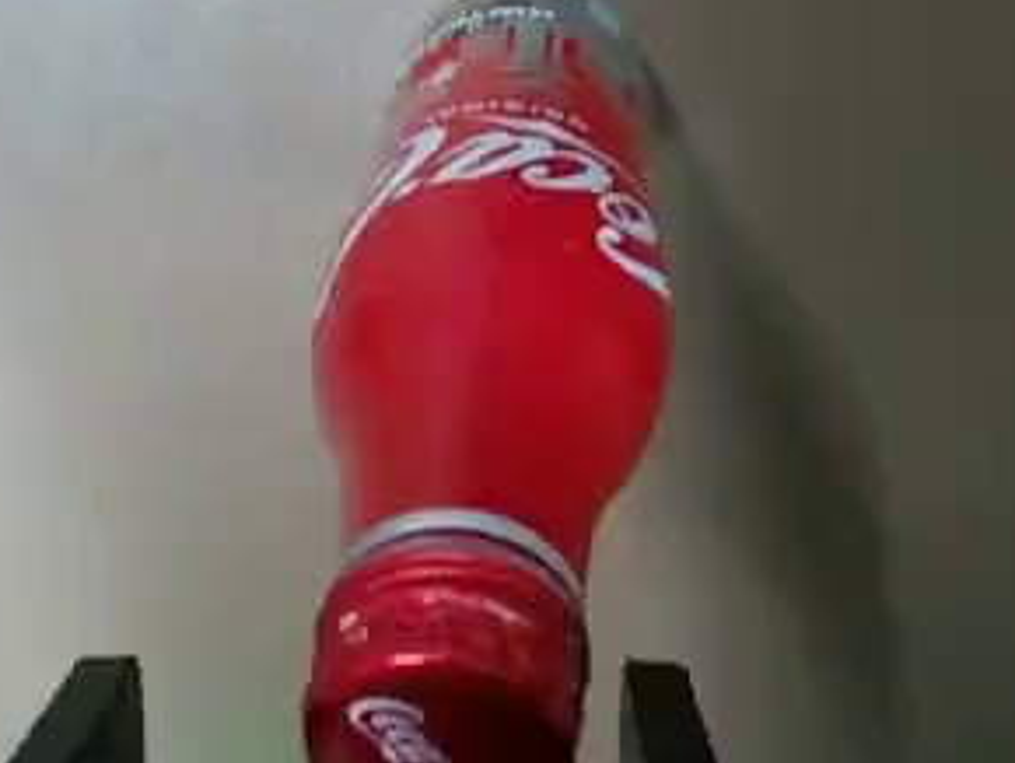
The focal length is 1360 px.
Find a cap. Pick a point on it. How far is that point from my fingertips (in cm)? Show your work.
Where the fingertips would meet: at (385, 723), depth ≈ 15.6 cm
Cap: at (446, 656), depth ≈ 12.7 cm
Ahead = object depth - fingertip depth = 12.7 - 15.6 = -2.9 cm
Right of the fingertips ≈ 0.7 cm
Down from the fingertips ≈ -1.6 cm
Distance = sqrt(ahead^2 + right^2 + down^2) = sqrt((-2.9)^2 + 0.7^2 + (-1.6)^2) = 3.4 cm
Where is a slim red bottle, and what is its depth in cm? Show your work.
Position in the image: (495, 316)
Opposite edges: (316, 371), (643, 449)
Size in the image = sqrt((643 - 316)^2 + (449 - 371)^2) = 336 px
Physical size ≈ 4.4 cm
Distance from the camera = focal length * physical size / size in the image = 1360 * 4.4 / 336 = 17.8 cm
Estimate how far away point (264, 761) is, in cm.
39.3
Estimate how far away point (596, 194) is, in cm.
19.3
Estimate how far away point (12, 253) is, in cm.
32.1
